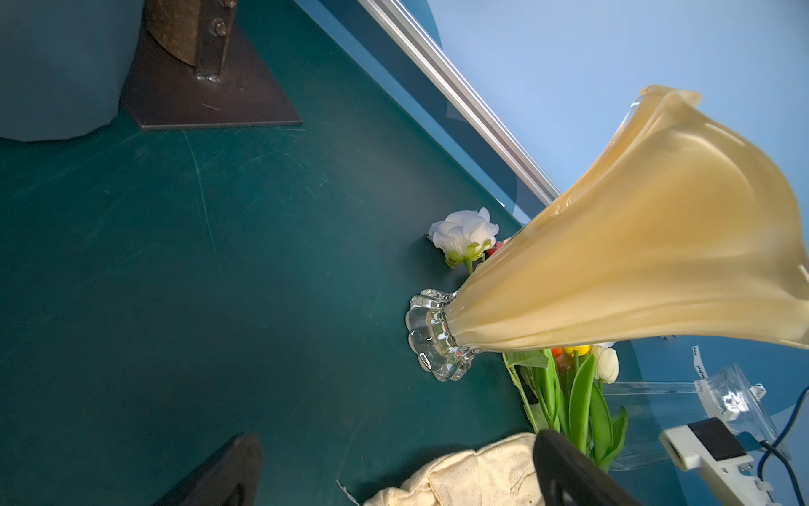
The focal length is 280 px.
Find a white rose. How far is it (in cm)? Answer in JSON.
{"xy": [464, 234], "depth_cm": 30.3}
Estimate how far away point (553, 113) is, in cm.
47.0
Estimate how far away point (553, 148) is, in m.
0.511
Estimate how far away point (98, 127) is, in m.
0.168
